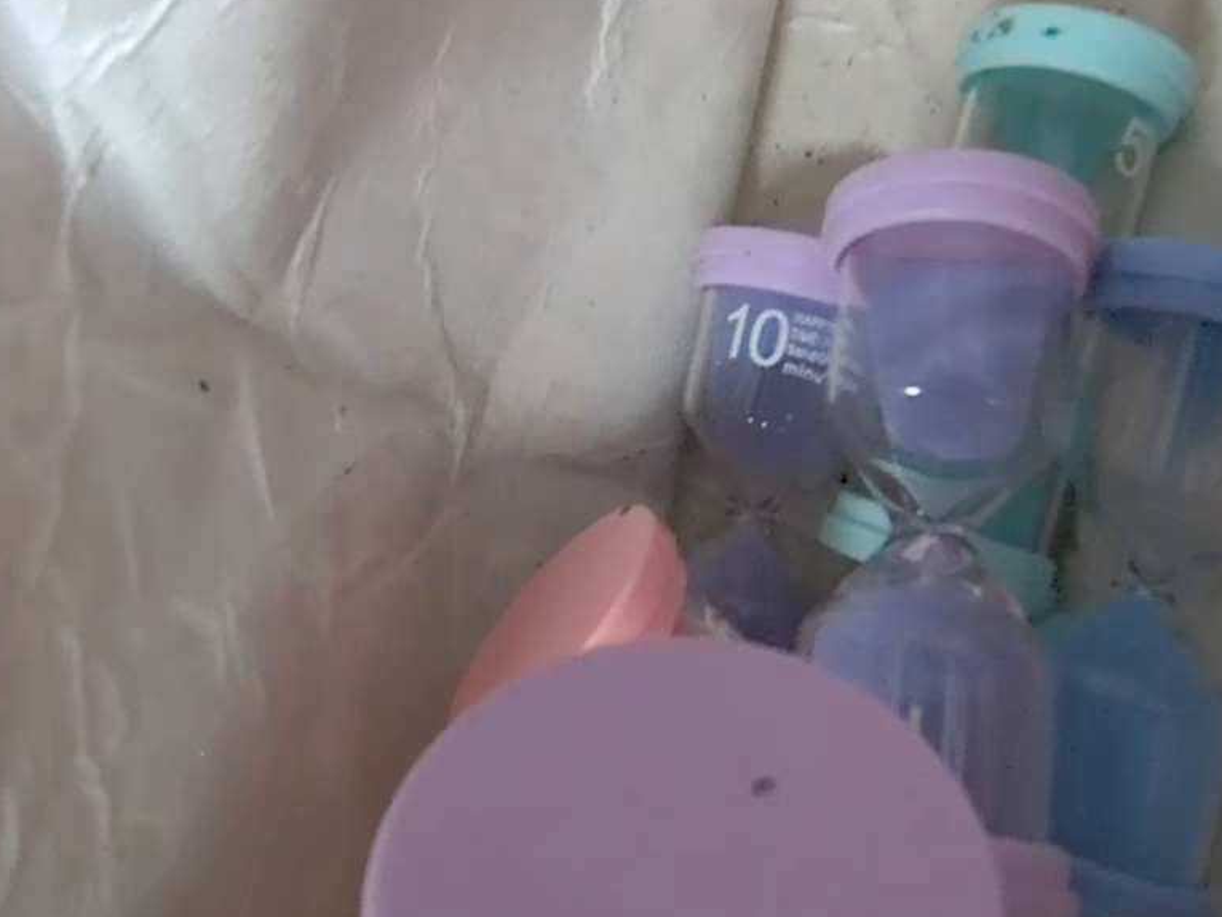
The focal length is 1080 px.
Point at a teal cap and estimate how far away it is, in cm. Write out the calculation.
Position in the image: (1074, 42)
Endpoints: (965, 35), (1194, 88)
Size in pixels = sqrt((1194 - 965)^2 + (88 - 35)^2) = 235 px
Actual size ≈ 4.0 cm
Depth = focal length * actual size / size in pixels = 1080 * 4.0 / 235 = 18.4 cm
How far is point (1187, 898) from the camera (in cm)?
15.8
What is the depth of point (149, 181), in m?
0.118
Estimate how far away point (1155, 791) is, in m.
0.164
